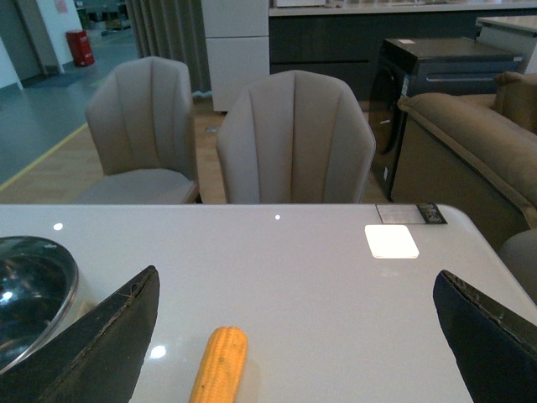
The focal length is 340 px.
Which direction, up or down in its own view, must the hand go to point right at the corn?
A. up
B. down
B
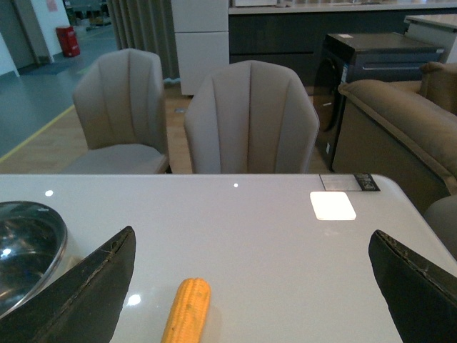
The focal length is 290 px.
Which direction, up or down in its own view, must the hand go to point right at the corn?
A. up
B. down
B
